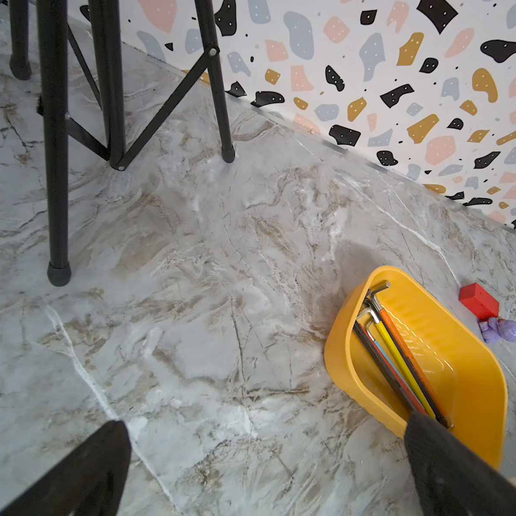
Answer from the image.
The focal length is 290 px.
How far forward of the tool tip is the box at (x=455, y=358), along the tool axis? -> 0.256 meters.
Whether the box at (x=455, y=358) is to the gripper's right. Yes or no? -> Yes.
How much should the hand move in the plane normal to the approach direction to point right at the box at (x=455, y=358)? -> Right: 0.269 meters, then down: 0.208 meters.
